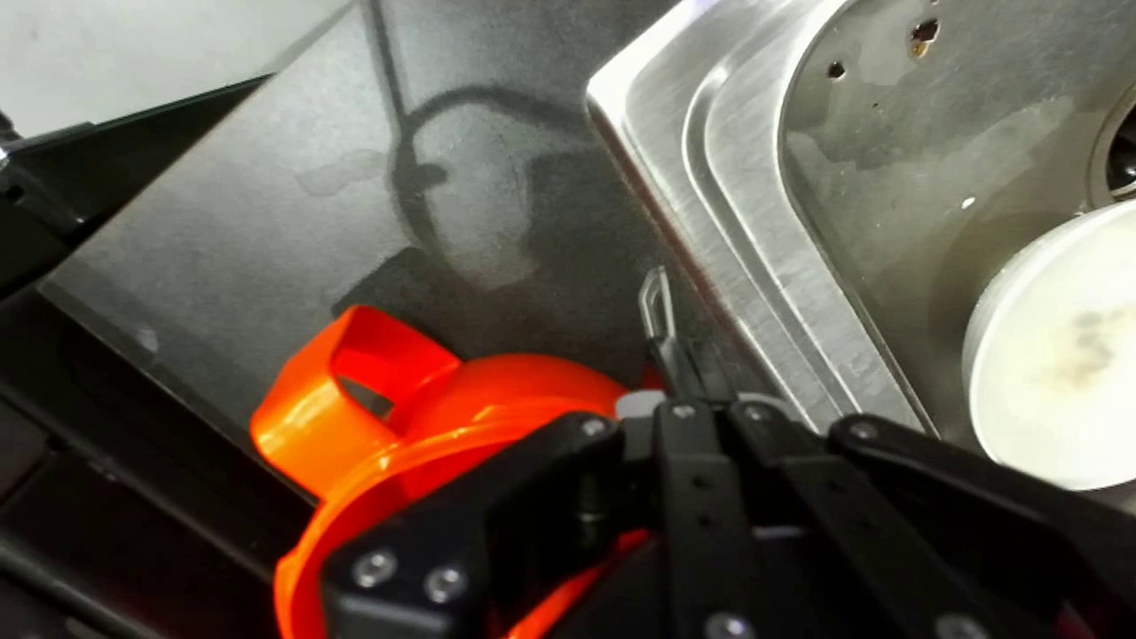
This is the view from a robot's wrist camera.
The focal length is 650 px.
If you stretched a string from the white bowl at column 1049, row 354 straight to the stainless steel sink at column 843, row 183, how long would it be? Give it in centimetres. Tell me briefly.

About 15.8 cm.

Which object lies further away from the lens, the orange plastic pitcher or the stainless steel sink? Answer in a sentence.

I'd go with the stainless steel sink.

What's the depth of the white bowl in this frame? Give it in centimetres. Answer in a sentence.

The white bowl sits about 37.9 cm away.

